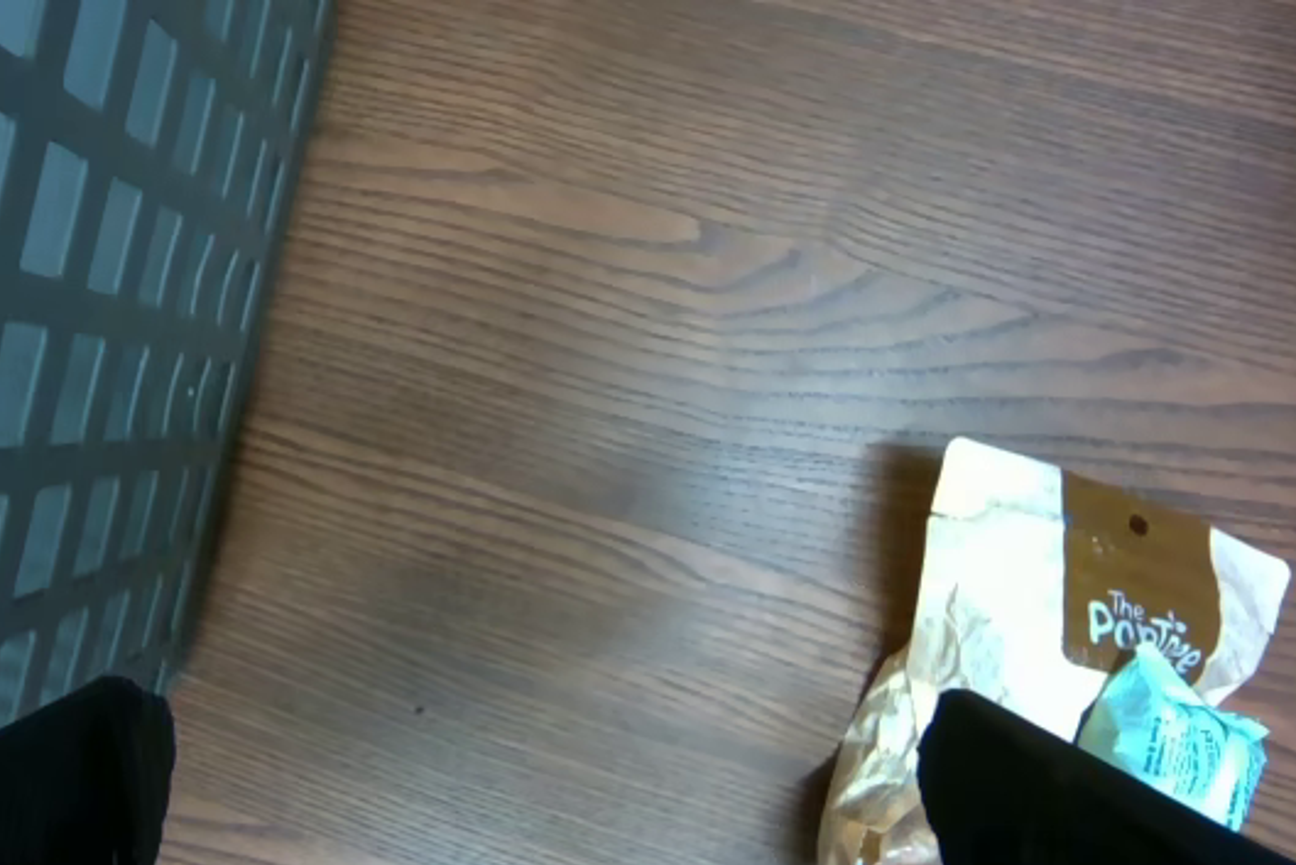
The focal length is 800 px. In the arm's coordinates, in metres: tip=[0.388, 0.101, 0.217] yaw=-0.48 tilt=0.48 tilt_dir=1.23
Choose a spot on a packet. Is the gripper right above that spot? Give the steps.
Packet: at (1076, 574)
Spot straight below the gripper: (572, 538)
Gap right in the image ≈ 0.166 m
Gap up in the image ≈ -0.005 m
Image right, in the arm's axes = (cos(yaw), sin(yaw)) = (cos(-0.48), sin(-0.48)) = (0.887, -0.462)
Image up, in the arm's axes = (-sin(yaw), cos(yaw)) = (0.462, 0.887)
Move = gap right × image right + gap up × image up = 0.166 × (0.887, -0.462) + (-0.005) × (0.462, 0.887) = (0.145, -0.081) m
New position = tip + move = (0.388, 0.101) + (0.145, -0.081) = (0.533, 0.020) m
Length of the move = √(0.145² + (-0.081)²) = 0.166 m
Lined up (within 0.02 m)? 0.166 ≥ 0.02, so no
